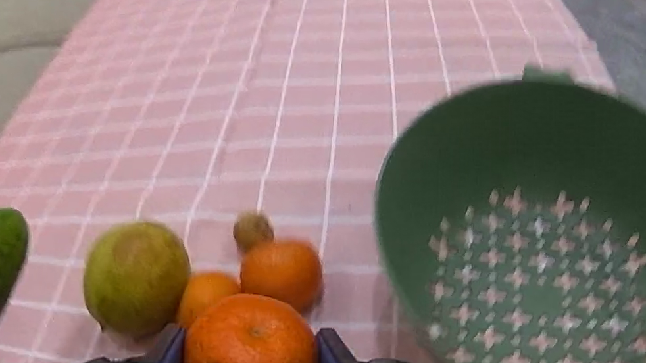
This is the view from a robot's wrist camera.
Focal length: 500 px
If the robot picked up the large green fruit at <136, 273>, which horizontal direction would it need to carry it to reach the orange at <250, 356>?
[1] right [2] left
[1]
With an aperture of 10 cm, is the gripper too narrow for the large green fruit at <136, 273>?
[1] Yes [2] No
[2]
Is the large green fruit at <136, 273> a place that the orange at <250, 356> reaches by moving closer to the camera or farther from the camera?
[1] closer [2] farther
[2]
